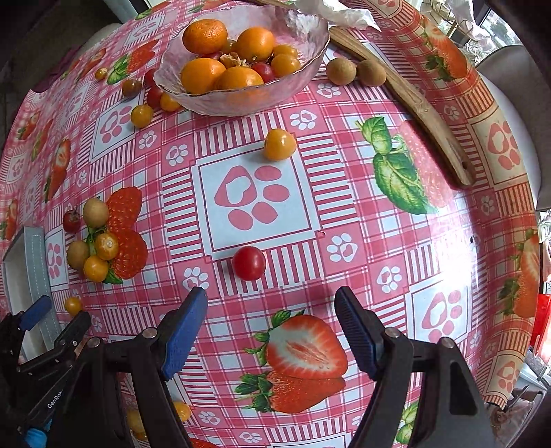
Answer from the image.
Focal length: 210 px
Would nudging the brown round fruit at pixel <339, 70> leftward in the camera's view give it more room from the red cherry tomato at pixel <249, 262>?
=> no
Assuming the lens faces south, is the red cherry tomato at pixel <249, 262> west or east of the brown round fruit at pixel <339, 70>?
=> east
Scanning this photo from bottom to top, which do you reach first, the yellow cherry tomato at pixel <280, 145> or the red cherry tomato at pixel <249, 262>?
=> the red cherry tomato
